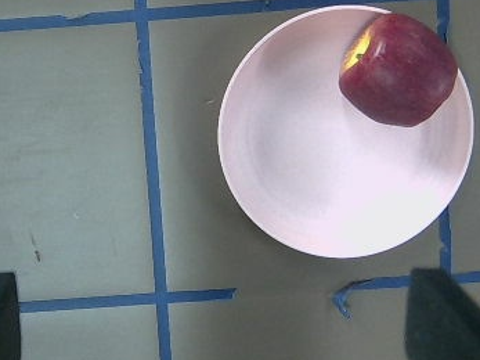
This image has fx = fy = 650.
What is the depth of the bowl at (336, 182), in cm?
51.2
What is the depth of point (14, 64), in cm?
52.3
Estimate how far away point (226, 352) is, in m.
0.55
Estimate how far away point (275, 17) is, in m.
0.52
